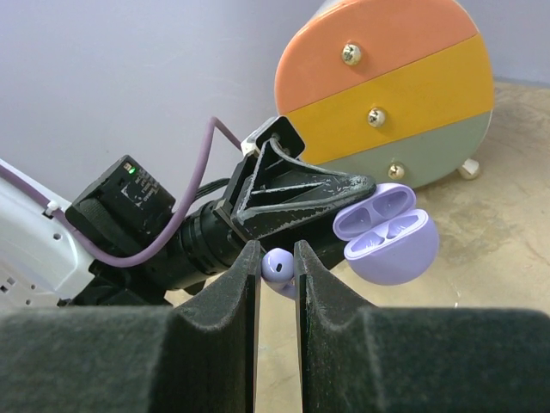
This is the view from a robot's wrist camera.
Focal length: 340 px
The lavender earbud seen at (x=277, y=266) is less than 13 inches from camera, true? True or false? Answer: True.
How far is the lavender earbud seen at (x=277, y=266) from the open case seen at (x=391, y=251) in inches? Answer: 3 inches.
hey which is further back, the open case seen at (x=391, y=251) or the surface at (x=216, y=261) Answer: The surface at (x=216, y=261).
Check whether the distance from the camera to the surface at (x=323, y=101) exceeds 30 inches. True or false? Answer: False.
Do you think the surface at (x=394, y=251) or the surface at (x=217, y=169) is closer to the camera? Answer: The surface at (x=394, y=251).
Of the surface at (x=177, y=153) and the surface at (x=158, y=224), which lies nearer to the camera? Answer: The surface at (x=158, y=224).
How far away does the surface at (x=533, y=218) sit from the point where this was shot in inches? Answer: 13 inches.
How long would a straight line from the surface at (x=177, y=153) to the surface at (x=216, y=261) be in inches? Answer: 17 inches.
